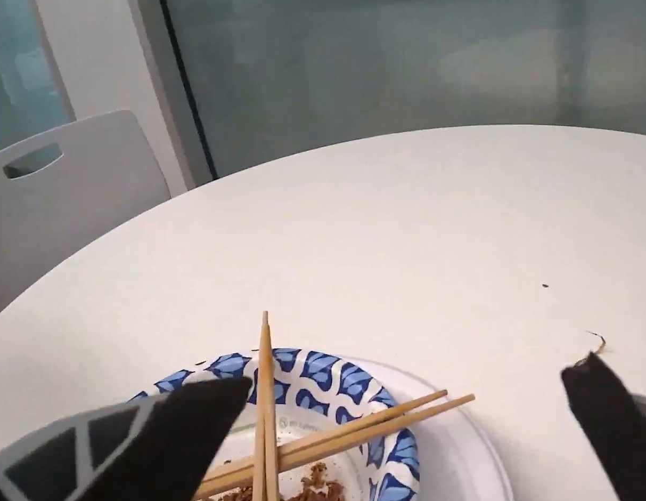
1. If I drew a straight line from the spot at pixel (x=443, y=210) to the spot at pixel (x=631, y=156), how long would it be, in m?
0.258 meters
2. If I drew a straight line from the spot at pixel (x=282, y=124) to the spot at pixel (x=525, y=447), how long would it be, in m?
1.023 meters
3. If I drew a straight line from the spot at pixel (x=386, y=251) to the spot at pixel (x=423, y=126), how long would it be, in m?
0.545 meters
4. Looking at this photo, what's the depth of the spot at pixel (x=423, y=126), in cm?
98.3 centimeters
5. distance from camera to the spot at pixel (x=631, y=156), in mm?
582 millimeters
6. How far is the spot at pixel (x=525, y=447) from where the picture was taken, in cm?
28.4 centimeters
